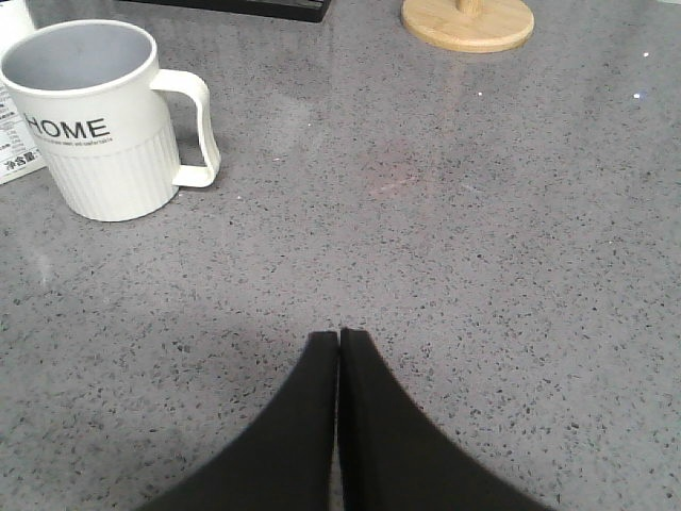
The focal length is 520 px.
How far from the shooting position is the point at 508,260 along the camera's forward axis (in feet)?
1.07

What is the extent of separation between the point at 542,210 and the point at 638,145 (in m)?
0.12

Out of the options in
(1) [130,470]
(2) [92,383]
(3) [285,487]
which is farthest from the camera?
(2) [92,383]

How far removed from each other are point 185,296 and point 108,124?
10.3 centimetres

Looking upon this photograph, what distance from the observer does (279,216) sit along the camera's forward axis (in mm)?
346

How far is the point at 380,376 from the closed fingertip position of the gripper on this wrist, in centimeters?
2.9

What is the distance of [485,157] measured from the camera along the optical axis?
15.49 inches

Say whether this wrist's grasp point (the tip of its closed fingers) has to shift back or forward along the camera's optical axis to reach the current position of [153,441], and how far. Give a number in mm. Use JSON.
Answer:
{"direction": "forward", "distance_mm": 128}

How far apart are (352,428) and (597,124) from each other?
423 mm

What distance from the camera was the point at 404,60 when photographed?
485 mm

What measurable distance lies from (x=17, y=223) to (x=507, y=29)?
450 mm

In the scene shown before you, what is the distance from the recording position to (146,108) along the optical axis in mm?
295

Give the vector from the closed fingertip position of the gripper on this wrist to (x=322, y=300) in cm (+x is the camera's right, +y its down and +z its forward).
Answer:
(-1.1, 0.1, 18.5)

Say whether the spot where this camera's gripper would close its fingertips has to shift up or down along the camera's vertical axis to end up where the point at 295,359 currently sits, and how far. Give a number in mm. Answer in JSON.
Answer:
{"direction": "down", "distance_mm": 29}

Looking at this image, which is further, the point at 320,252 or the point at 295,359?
the point at 320,252

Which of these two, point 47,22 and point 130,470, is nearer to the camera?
point 130,470

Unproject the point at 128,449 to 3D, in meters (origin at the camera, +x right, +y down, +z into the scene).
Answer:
(-0.096, 0.095, 0.242)

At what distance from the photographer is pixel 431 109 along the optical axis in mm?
433

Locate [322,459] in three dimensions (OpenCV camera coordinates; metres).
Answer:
(-0.002, 0.029, 0.070)

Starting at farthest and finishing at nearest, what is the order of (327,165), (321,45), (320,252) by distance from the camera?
(321,45), (327,165), (320,252)

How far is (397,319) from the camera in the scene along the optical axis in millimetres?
294

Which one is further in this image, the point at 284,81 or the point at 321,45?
the point at 321,45

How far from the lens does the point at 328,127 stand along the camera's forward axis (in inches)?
16.29

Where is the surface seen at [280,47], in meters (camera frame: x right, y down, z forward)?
(-0.054, -0.185, 0.497)

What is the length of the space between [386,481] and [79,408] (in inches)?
9.44

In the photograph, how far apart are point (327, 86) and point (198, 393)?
0.29m

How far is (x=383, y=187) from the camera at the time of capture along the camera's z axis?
36.8cm
